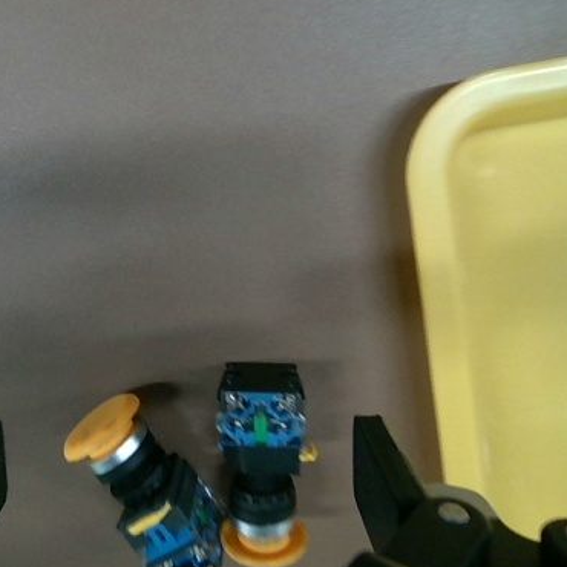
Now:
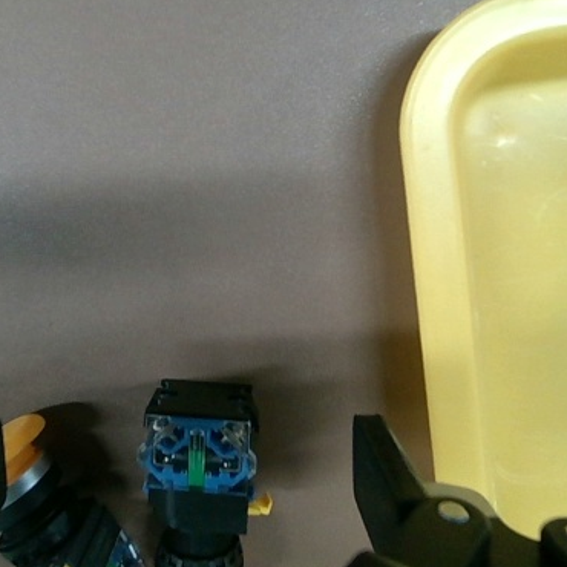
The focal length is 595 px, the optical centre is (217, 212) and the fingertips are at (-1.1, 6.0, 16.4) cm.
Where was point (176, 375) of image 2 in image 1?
[237, 358]
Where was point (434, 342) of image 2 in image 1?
[435, 331]
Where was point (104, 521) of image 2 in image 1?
[187, 471]
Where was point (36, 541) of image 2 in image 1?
[141, 488]
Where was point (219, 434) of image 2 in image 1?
[276, 403]
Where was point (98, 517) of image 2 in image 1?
[182, 467]
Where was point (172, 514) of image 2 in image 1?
[243, 463]
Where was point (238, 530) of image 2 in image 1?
[292, 473]
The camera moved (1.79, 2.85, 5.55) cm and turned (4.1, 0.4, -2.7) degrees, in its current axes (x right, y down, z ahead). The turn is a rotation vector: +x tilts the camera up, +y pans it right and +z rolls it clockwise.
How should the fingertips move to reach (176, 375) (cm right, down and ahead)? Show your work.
Same point in image 1: (237, 358)
Lens distortion: small
Without the rotation = (237, 358) rotated by (-4.1, -0.4, 2.7) degrees = (225, 405)
Shift in x = 225 - 176 = 49 px
Pixels from centre = 225 - 217 = 8 px
Depth = (focal length * move right - pixels from centre * move ahead) / shift = (595 * 1.79 - 8 * 5.55) / 49 = (1065.05 - 44.4) / 49 = 1020.65 / 49 = 20.8 cm
Right of the camera = (x - centre x) * depth / focal length = (176 - 217) * 20.8 / 595 = -1.4 cm
Down from the camera = (y - centre y) * depth / focal length = (375 - 212) * 20.8 / 595 = 5.7 cm
From the fingertips = (right, down, depth) - fingertips = (-1.4, 5.7, 20.8) - (-1.1, 6.0, 16.4) = (-0.3, -0.3, 4.4) cm
Between the fingers? no
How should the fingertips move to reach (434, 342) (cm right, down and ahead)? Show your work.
Same point in image 1: (435, 331)
Lens distortion: small
Without the rotation = (435, 331) rotated by (-4.1, -0.4, 2.7) degrees = (427, 386)
Shift in y = 386 - 342 = 44 px
Pixels from centre = 386 - 212 = 174 px
Depth = (focal length * move down - pixels from centre * move ahead) / shift = (595 * 2.85 - 174 * 5.55) / 44 = (1695.75 - 965.7) / 44 = 730.05 / 44 = 16.6 cm
Right of the camera = (x - centre x) * depth / focal length = (434 - 217) * 16.6 / 595 = 6.1 cm
Down from the camera = (y - centre y) * depth / focal length = (342 - 212) * 16.6 / 595 = 3.6 cm
From the fingertips = (right, down, depth) - fingertips = (6.1, 3.6, 16.6) - (-1.1, 6.0, 16.4) = (7.2, -2.4, 0.2) cm
Between the fingers? no
